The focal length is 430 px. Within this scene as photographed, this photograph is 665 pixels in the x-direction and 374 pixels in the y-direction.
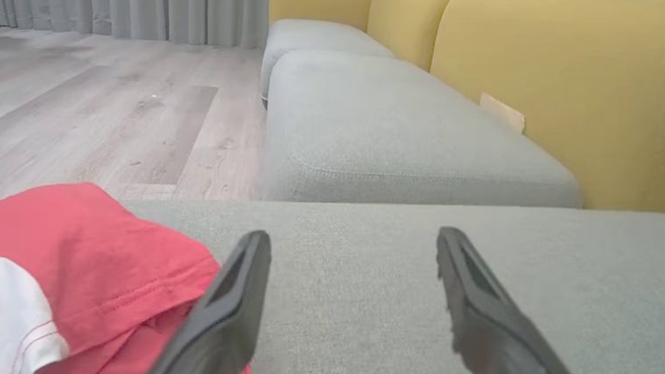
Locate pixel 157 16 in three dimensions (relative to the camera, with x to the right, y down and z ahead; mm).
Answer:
(-1359, -1329, 3443)

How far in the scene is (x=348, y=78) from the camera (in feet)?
3.685

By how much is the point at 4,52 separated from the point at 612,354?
3.225 meters

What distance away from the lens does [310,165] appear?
0.695 m

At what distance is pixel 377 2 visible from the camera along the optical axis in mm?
2540

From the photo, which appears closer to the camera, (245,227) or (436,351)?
(436,351)

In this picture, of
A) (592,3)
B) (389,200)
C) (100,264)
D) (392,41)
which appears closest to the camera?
(100,264)

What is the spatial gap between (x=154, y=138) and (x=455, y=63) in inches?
43.19

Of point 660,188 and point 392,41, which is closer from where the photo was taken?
point 660,188

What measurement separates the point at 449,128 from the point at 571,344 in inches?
22.86

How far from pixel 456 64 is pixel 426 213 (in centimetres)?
109.2

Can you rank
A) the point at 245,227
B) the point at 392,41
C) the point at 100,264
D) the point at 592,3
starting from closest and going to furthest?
the point at 100,264 < the point at 245,227 < the point at 592,3 < the point at 392,41

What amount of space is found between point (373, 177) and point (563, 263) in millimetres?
338

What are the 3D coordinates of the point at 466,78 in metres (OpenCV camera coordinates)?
(0.425, -0.343, 1.355)

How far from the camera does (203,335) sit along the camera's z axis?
0.241 ft

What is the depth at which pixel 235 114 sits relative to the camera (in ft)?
6.422

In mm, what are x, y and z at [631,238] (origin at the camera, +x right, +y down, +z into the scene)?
(343, 59, 473)

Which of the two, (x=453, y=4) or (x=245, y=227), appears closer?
(x=245, y=227)

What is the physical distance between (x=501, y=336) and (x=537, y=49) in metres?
1.096

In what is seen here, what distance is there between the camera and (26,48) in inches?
108.56

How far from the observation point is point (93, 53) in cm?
281.7

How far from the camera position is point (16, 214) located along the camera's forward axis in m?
0.241

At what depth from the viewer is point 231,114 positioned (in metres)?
1.952
